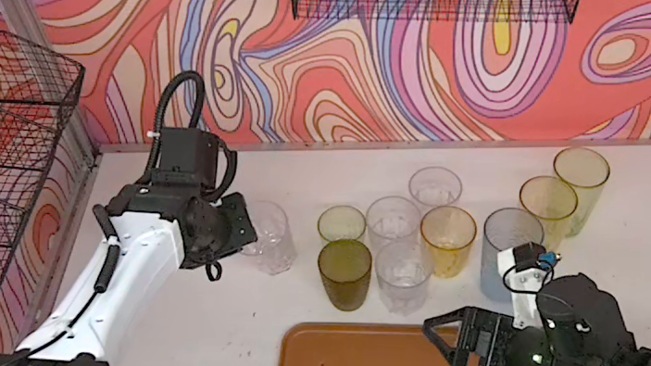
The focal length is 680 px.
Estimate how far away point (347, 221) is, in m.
1.04
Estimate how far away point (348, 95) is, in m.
1.19
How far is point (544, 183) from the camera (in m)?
1.00
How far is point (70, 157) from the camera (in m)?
1.22
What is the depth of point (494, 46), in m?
1.12
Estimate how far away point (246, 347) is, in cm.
97.8
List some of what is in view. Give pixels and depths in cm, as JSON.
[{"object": "clear glass back", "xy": [431, 186], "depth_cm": 112.5}, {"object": "pale green glass", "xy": [335, 223], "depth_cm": 103.8}]
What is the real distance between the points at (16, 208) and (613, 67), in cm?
92.5
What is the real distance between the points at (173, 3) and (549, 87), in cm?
63.5
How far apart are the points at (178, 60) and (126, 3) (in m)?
0.13
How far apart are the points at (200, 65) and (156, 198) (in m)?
0.56
